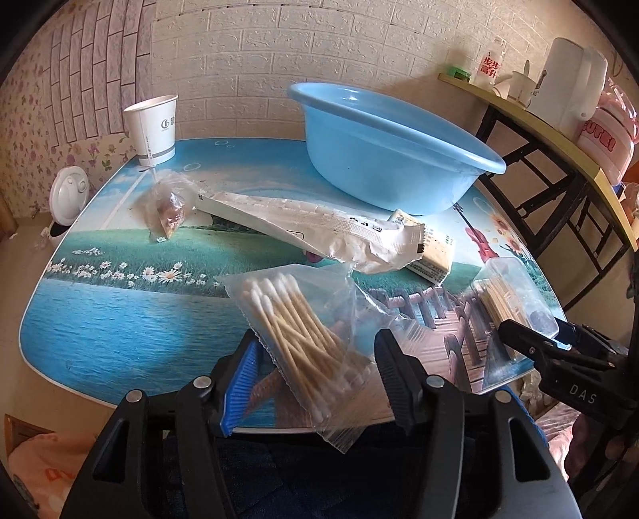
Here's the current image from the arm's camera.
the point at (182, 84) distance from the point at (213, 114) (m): 0.153
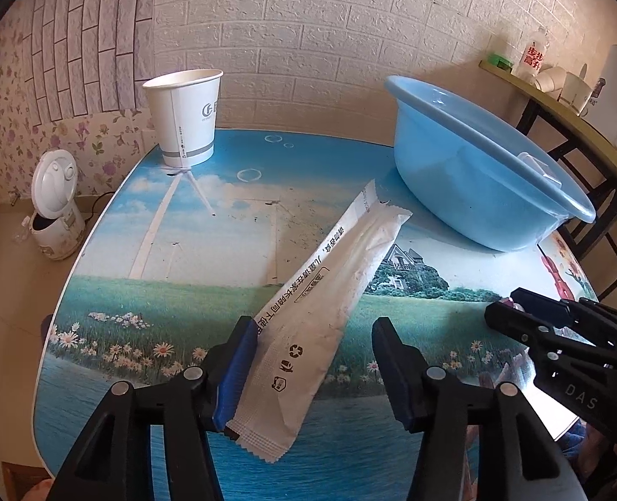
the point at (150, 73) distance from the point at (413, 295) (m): 0.795
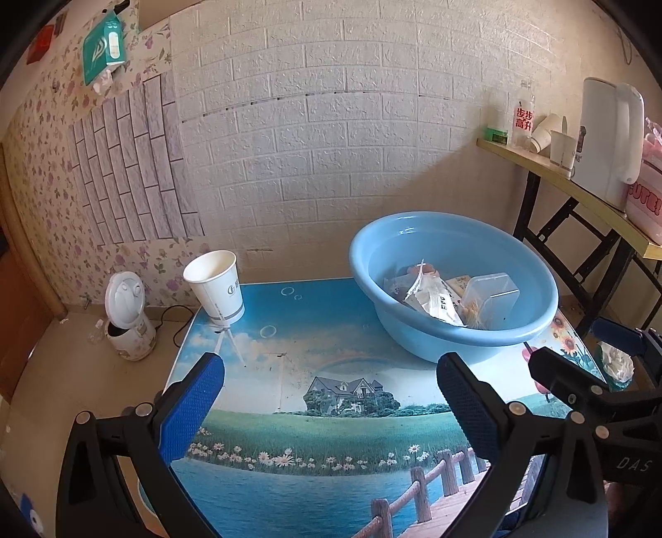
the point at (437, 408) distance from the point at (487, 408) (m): 0.182
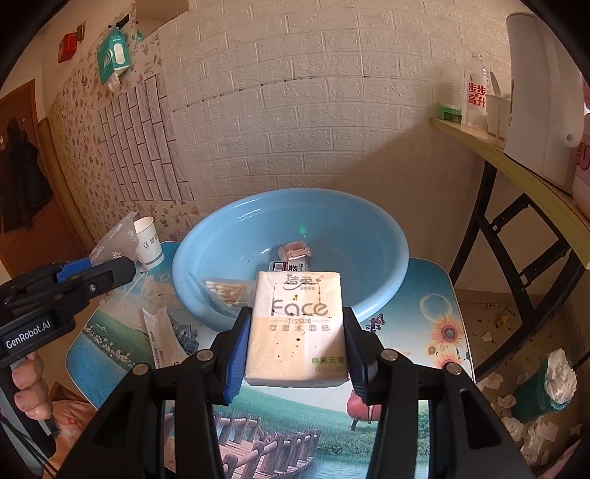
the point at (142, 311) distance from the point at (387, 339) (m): 0.348
